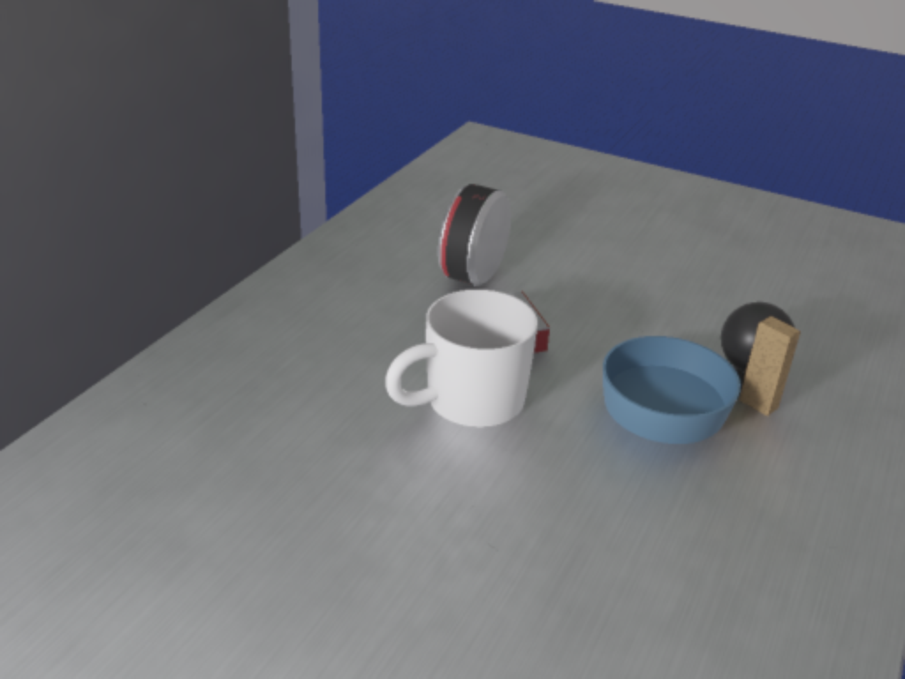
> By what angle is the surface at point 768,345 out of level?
90°
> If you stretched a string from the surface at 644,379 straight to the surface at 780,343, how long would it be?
10.6 centimetres
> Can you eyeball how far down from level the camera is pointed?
34°
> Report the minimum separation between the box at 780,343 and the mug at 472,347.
16.0 centimetres
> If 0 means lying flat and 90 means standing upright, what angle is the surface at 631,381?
0°
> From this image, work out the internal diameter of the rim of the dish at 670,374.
9.5 centimetres
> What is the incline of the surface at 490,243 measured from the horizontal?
90°
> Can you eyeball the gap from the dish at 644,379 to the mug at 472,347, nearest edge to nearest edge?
5.3 centimetres
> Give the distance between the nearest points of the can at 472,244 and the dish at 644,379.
14.7 centimetres
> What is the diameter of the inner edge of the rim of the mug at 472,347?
7.6 centimetres
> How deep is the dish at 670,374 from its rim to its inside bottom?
2.4 centimetres
